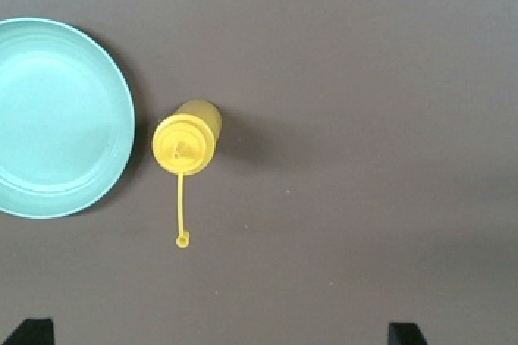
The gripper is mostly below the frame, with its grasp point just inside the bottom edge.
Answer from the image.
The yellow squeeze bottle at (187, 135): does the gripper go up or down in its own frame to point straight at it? Up
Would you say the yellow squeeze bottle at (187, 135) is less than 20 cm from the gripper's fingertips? No
